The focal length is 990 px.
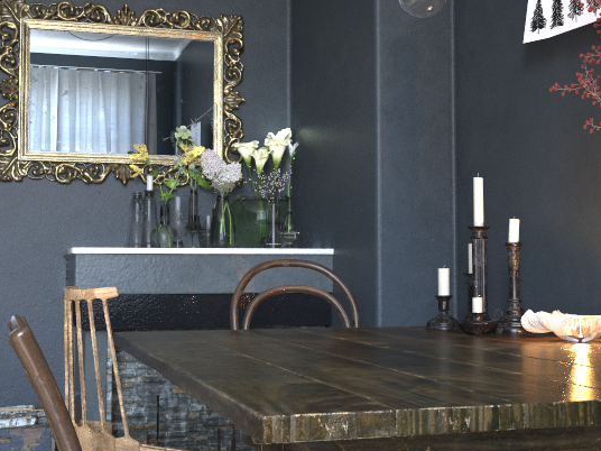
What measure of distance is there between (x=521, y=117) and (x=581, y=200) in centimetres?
43

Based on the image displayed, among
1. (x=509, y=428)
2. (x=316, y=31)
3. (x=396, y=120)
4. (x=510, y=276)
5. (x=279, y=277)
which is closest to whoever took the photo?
(x=509, y=428)

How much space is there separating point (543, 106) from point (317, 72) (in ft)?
4.54

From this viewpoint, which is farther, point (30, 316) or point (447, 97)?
point (30, 316)

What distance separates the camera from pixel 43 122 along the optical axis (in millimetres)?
4194

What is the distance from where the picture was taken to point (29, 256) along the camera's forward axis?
4.18m

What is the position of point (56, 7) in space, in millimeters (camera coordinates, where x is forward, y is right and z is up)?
(4254, -1039, 930)

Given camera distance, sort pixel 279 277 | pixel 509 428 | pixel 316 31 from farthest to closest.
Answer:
pixel 316 31 → pixel 279 277 → pixel 509 428

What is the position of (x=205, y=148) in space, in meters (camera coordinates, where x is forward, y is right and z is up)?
(4.39, -0.42, 0.34)

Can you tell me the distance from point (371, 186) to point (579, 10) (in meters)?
1.11

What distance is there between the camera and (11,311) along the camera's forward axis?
13.6 feet

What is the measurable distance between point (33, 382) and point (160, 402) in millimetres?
3005

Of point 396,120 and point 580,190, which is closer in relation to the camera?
point 580,190

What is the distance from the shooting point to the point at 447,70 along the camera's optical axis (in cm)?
354

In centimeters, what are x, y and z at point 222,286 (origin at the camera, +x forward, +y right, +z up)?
(378, -29, -23)

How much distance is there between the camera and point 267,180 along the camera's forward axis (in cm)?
448

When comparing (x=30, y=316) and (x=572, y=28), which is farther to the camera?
(x=30, y=316)

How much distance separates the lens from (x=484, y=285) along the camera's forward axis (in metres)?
2.61

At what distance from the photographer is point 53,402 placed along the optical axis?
1.32 metres

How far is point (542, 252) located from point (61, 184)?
2167 mm

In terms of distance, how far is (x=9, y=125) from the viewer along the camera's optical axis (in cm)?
413

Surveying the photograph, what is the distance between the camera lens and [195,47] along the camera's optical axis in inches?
173

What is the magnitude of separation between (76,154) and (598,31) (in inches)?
107
